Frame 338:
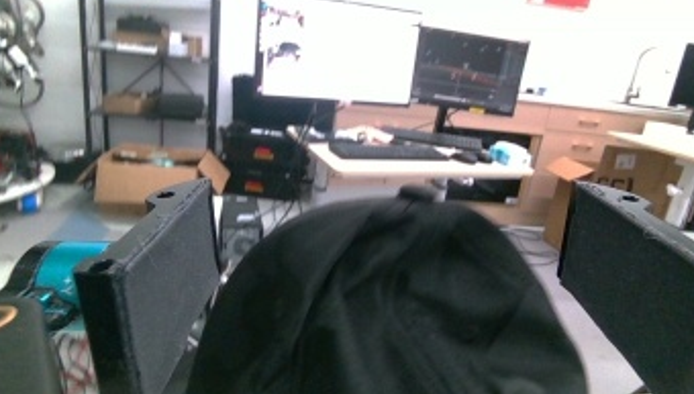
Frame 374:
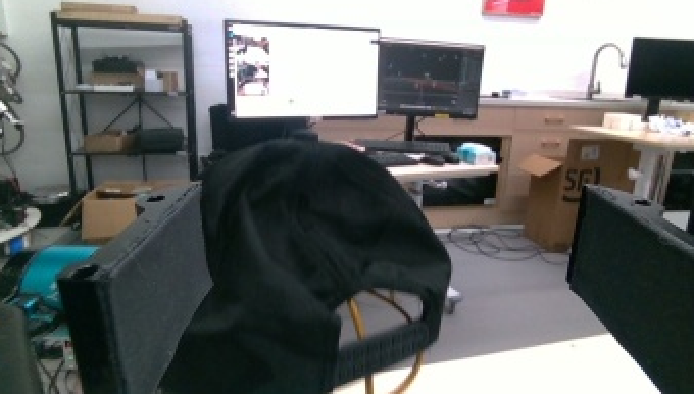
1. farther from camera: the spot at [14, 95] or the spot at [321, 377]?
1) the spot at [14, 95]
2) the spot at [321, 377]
1
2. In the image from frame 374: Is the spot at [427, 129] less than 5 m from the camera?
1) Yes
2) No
1
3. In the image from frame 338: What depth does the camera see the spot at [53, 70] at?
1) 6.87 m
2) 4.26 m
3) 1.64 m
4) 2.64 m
4
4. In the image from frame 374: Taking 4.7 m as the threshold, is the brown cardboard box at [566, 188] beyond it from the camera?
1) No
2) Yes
1
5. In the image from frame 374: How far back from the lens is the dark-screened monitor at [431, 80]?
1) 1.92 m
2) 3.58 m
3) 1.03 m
1
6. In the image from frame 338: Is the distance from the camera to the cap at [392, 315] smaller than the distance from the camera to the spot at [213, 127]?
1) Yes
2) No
1
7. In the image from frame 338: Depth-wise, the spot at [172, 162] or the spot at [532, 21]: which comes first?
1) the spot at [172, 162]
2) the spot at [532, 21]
1
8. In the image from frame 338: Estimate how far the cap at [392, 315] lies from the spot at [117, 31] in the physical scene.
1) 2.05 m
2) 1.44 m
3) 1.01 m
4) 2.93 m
4
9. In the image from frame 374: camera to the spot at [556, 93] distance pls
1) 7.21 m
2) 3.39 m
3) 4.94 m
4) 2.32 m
2
